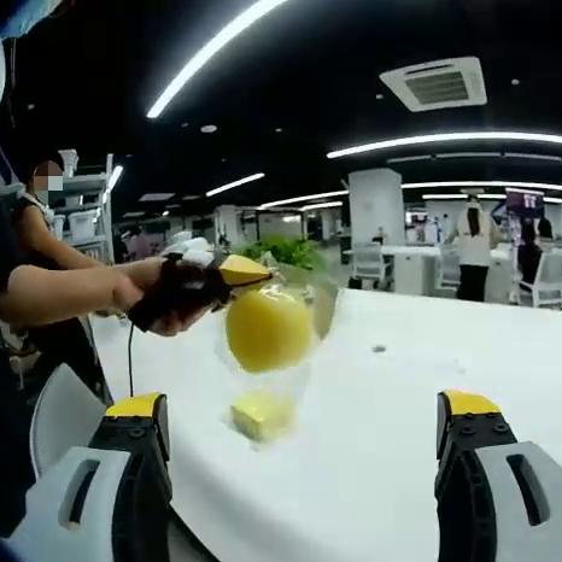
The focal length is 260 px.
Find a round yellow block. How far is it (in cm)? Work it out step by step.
Location: (268, 320)
Endpoints: (263, 289), (276, 367)
Span in the image = sqrt((276 - 263)^2 + (367 - 289)^2) = 79 px
Actual span ≈ 6.9 cm
Depth = focal length * actual span / span in the image = 260 * 6.9 / 79 = 22.7 cm
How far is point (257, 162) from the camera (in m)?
4.343
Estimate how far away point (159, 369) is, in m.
0.582
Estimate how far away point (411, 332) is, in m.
0.727
